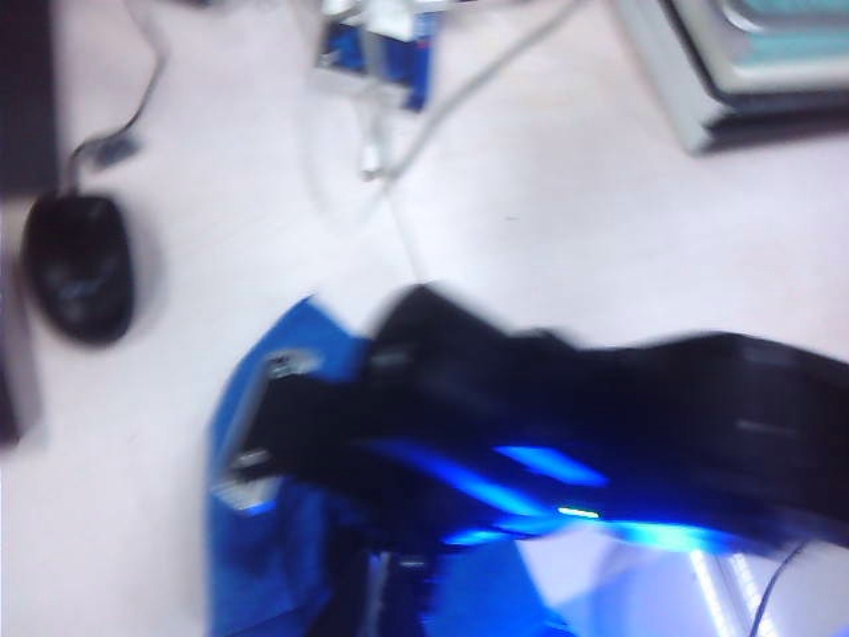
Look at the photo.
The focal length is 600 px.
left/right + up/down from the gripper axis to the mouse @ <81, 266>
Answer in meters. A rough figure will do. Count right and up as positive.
(-0.21, -0.07)

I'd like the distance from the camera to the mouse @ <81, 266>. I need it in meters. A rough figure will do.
0.38

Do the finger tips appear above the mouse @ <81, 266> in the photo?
no

